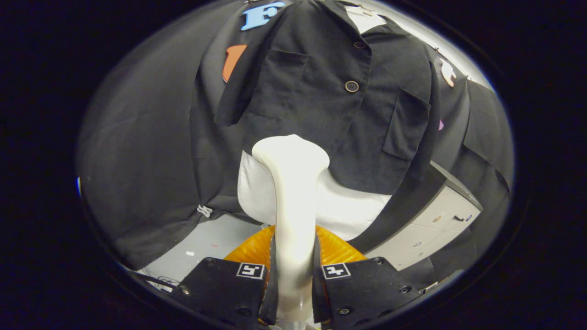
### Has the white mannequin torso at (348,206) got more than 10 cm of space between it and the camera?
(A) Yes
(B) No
A

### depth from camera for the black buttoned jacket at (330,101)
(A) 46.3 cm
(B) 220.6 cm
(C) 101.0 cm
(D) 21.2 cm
D

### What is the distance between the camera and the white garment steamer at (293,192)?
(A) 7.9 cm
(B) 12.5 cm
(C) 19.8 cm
B

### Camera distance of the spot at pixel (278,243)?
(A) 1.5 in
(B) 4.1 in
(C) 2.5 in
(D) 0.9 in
B

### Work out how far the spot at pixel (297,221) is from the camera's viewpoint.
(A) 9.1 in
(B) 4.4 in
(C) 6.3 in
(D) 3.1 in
B

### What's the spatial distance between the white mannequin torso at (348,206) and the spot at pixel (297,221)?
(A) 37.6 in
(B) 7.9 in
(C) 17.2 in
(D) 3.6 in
B

